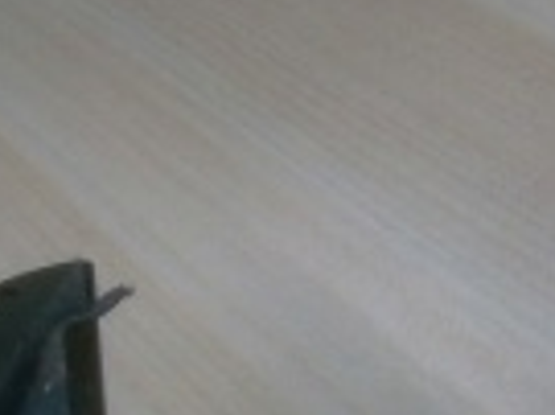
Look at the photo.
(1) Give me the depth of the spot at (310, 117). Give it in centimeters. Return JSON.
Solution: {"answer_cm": 17.4}
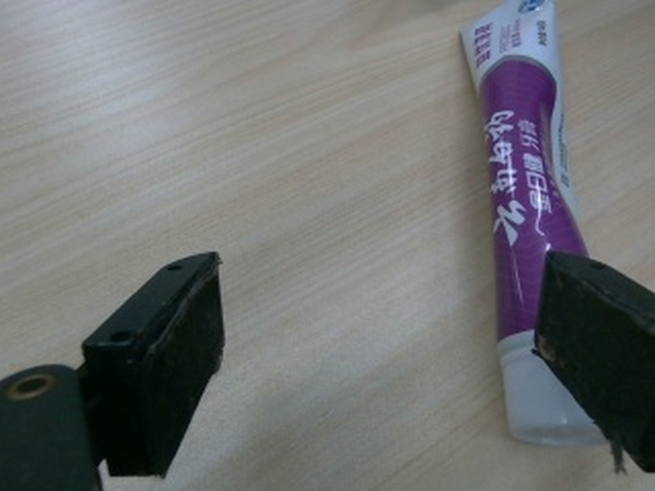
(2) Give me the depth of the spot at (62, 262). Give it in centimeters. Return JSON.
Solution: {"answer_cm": 15.2}
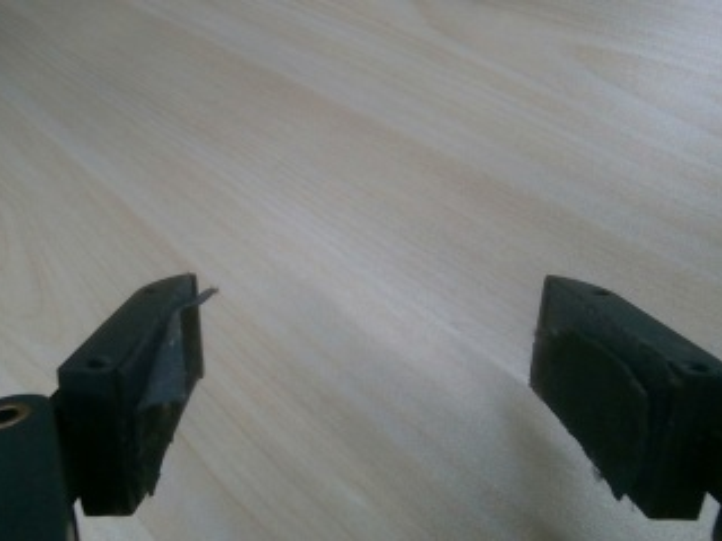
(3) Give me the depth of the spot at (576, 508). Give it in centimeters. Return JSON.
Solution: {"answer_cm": 11.4}
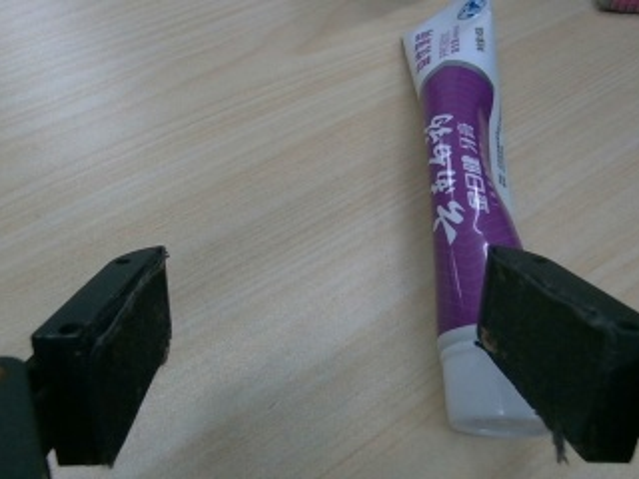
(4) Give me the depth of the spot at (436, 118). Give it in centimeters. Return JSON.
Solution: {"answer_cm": 16.3}
